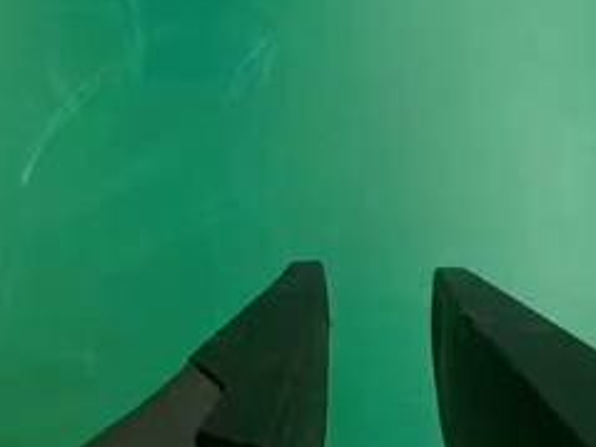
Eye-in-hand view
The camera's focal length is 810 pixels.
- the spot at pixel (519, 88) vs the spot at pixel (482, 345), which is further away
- the spot at pixel (519, 88)
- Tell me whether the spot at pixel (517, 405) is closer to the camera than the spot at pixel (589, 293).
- yes
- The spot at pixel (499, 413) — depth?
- ~7.9 cm
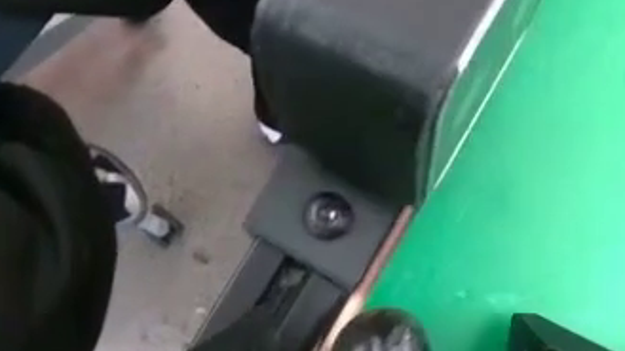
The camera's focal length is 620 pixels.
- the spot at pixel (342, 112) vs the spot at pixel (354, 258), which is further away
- the spot at pixel (354, 258)
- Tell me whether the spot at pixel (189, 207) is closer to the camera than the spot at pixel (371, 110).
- no
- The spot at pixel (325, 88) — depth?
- ~7.5 cm
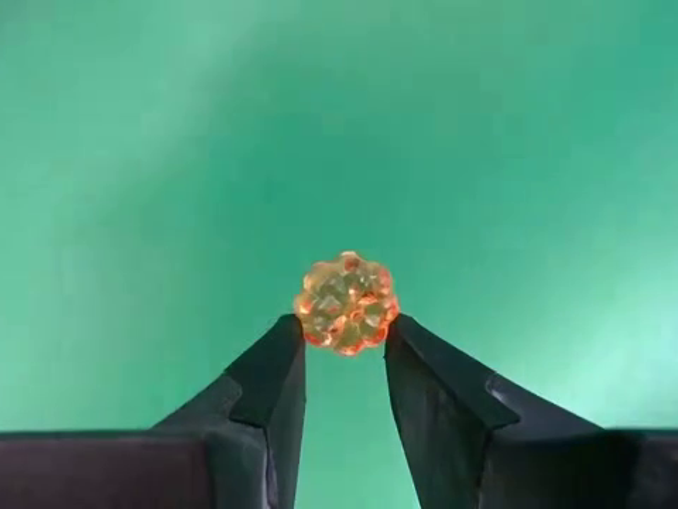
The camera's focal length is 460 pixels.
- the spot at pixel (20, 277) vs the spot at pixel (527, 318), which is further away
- the spot at pixel (527, 318)
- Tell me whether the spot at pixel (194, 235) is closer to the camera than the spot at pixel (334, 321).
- no
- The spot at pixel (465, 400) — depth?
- ~6.7 cm
